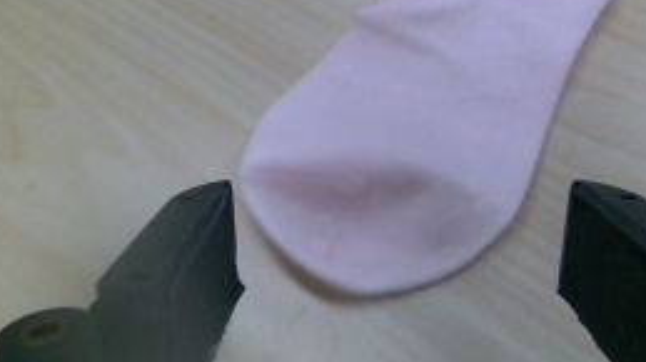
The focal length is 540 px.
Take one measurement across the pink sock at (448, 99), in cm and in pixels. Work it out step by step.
Physical span ≈ 8.3 cm
Endpoints: (349, 32), (534, 158)
Span in the image = √((534 − 349)² + (158 − 32)²) = 224 px
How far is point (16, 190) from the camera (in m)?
0.173
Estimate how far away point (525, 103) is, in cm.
18.9
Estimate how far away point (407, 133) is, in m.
0.183
